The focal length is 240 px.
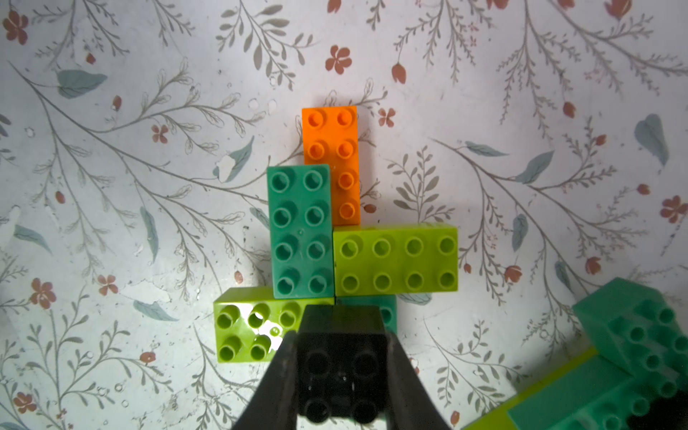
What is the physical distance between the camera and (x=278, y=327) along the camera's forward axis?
125 millimetres

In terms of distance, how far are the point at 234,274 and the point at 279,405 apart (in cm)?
11.6

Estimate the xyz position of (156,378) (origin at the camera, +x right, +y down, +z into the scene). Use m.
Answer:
(-0.131, 0.112, 0.170)

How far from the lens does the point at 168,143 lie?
6.26 inches

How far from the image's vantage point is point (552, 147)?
0.157 metres

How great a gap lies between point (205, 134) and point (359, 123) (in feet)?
0.334

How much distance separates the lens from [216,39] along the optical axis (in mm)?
154

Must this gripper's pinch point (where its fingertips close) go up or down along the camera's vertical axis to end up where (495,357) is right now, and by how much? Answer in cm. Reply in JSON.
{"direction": "down", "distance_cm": 4.4}

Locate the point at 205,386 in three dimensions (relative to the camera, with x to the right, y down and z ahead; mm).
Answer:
(-96, 117, 171)

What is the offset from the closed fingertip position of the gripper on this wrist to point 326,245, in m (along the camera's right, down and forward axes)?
(-0.008, -0.034, 0.026)

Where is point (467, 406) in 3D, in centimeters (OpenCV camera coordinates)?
(8.9, 12.9, 16.9)

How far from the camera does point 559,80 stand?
15.4cm

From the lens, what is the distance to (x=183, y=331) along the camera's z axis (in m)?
0.168

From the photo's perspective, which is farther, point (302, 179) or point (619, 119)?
point (619, 119)

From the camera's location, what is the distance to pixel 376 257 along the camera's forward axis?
122mm

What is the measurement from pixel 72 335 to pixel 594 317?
332 mm

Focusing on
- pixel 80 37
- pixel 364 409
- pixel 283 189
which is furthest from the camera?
pixel 80 37

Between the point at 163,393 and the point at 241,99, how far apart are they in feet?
0.655

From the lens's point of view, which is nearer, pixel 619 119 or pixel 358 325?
pixel 358 325

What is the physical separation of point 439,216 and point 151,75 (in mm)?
208

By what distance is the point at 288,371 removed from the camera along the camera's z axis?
7.4cm

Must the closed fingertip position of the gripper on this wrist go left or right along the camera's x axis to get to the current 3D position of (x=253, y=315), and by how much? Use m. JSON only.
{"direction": "left", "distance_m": 0.047}

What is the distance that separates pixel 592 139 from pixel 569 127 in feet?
0.055

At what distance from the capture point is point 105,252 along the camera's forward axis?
16.4cm

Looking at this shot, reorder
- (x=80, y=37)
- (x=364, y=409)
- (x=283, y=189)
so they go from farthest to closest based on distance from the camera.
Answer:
1. (x=80, y=37)
2. (x=283, y=189)
3. (x=364, y=409)

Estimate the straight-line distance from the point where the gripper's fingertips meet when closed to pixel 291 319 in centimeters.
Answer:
4.0

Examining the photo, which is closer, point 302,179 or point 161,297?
point 302,179
